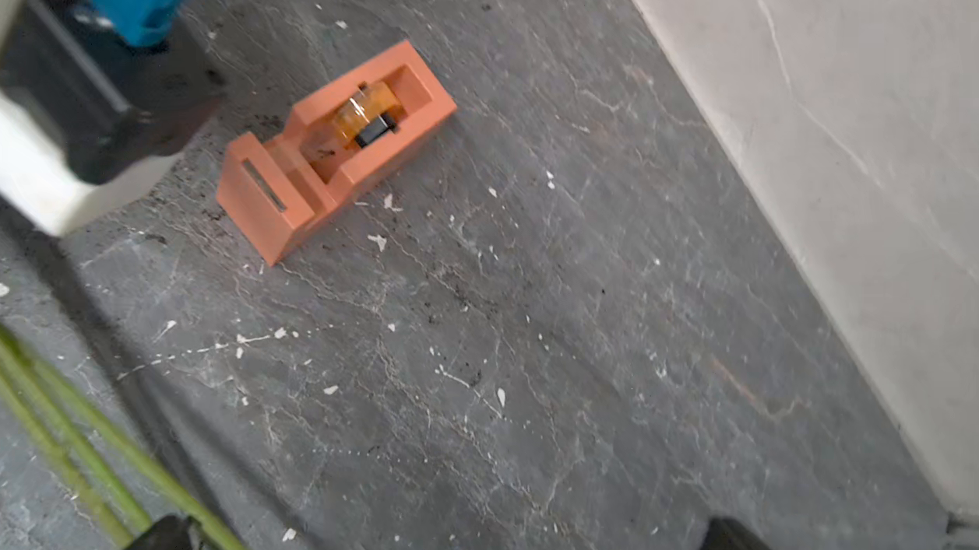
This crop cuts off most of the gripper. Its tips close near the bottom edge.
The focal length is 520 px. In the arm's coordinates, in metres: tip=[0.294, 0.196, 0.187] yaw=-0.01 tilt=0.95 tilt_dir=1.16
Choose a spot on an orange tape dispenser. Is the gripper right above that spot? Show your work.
Orange tape dispenser: pixel (338, 152)
Going straight down, the gripper lands at: (276, 495)
Error right in the picture ≈ 0.000 m
Error up in the picture ≈ 0.141 m
Picture right, in the arm's axes = (cos(yaw), sin(yaw)) = (cos(-0.01), sin(-0.01)) = (1.000, -0.010)
Picture up, in the arm's axes = (-sin(yaw), cos(yaw)) = (0.010, 1.000)
Move = error right · picture right + error up · picture up = 0.000 · (1.000, -0.010) + 0.141 · (0.010, 1.000) = (0.001, 0.141) m
Target = tip + move = (0.294, 0.196) + (0.001, 0.141) = (0.295, 0.337) m
Length of the move = √(0.001² + 0.141²) = 0.141 m
Lined up (within 0.02 m)? 0.141 ≥ 0.02, so no
